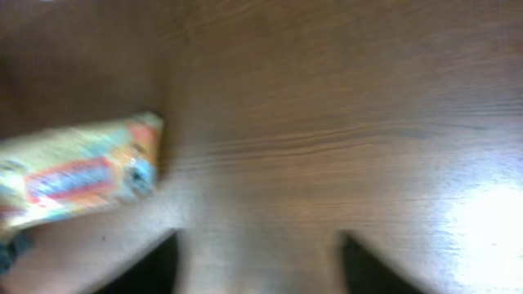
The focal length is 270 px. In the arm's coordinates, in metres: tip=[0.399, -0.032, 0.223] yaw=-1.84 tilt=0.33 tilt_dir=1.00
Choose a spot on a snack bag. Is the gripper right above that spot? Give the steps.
Snack bag: pixel (77, 171)
Going straight down, the gripper lands at: (324, 114)
Gap right in the picture ≈ -0.328 m
Gap up in the picture ≈ -0.090 m
Picture right, in the arm's axes = (cos(yaw), sin(yaw)) = (cos(-1.84), sin(-1.84)) = (-0.266, -0.964)
Picture up, in the arm's axes = (-sin(yaw), cos(yaw)) = (0.964, -0.266)
Move = gap right * picture right + gap up * picture up = -0.328 * (-0.266, -0.964) + (-0.090) * (0.964, -0.266) = (0.000, 0.340) m
Goal = tip + move = (0.399, -0.032) + (0.000, 0.340) = (0.399, 0.308) m
Distance to move = sqrt(0.000^2 + 0.340^2) = 0.340 m
Lined up (within 0.02 m)? 0.340 >= 0.02, so no
